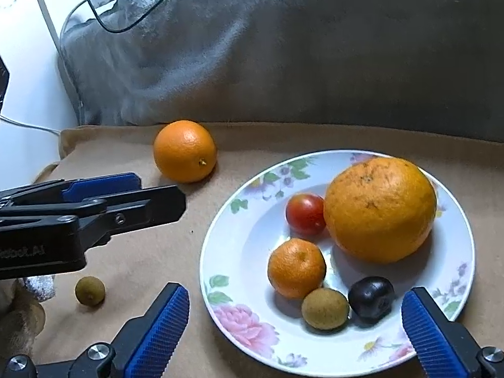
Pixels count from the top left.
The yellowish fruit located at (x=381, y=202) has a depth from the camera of 170 mm.
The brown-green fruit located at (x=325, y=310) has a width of 28 mm.
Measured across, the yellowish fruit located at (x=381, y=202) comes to 69 mm.
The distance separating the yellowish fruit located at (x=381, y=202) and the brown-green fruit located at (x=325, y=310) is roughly 69 mm.
